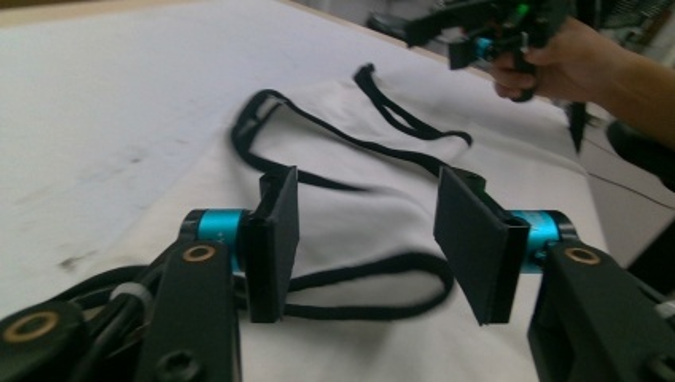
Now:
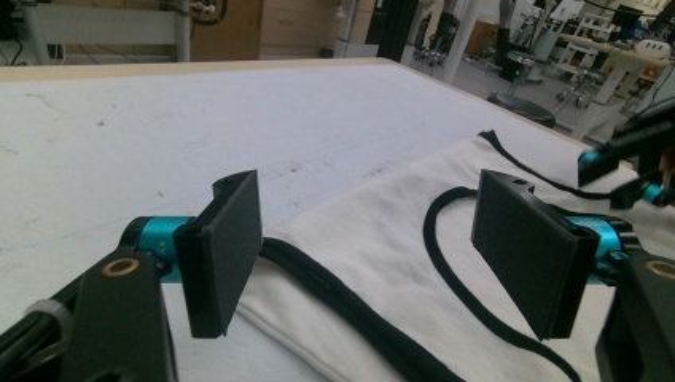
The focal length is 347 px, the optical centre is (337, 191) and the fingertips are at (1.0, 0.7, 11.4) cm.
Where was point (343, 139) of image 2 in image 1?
[200, 103]
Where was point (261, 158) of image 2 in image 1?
[87, 152]
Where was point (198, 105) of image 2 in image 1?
out of view
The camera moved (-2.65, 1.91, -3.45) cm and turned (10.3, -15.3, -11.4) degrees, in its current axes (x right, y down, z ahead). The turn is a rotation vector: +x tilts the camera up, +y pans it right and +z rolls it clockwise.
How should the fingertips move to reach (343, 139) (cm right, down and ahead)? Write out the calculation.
In image 1: (200, 103)
Lens distortion: small
Without the rotation = (200, 103) rotated by (-10.3, 15.3, 11.4) degrees = (313, 156)
Parallax in x = 313 - 343 = -30 px
Pixels from centre = 313 - 337 = -24 px
Depth = (focal length * move right - pixels from centre * move ahead) / parallax = (347 * (-2.65) - (-24) * (-3.45)) / (-30) = (-919.55 - 82.8) / (-30) = -1002.35 / (-30) = 33.4 cm
Right of the camera = (x - centre x) * depth / focal length = (343 - 337) * 33.4 / 347 = 0.6 cm
Down from the camera = (y - centre y) * depth / focal length = (139 - 191) * 33.4 / 347 = -5.0 cm
Offset = (right, down, depth) - fingertips = (0.6, -5.0, 33.4) - (1.0, 0.7, 11.4) = (-0.4, -5.7, 22.0) cm
Would the fingertips close on that exact spot? no
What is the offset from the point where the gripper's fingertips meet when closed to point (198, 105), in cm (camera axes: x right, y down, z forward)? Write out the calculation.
In image 1: out of view, so can't triangulate
Estimated depth ~ 32.2 cm
Right of the camera = (x - centre x) * depth / focal length = (198 - 337) * 32.2 / 347 = -12.9 cm
Down from the camera = (y - centre y) * depth / focal length = (105 - 191) * 32.2 / 347 = -8.0 cm
Offset = (right, down, depth) - fingertips = (-12.9, -8.0, 32.2) - (1.0, 0.7, 11.4) = (-13.9, -8.7, 20.8) cm
Would the fingertips close on that exact spot? no
